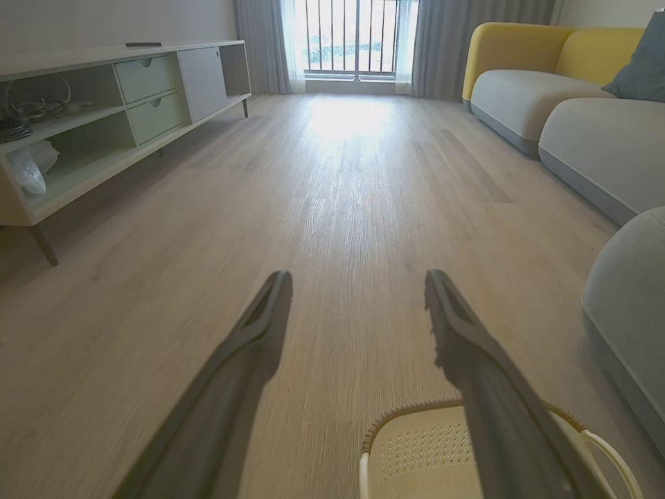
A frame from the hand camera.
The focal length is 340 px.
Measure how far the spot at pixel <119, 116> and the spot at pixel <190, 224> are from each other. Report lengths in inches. Just about 18.1 inches.
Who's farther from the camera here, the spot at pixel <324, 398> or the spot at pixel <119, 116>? Looks like the spot at pixel <119, 116>.
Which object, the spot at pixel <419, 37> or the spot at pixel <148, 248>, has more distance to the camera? The spot at pixel <419, 37>.
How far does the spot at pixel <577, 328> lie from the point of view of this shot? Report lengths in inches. That's 28.6 inches.
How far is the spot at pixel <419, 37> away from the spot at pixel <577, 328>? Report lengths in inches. I get 119.4 inches.
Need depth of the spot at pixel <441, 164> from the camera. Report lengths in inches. Around 62.7 inches.
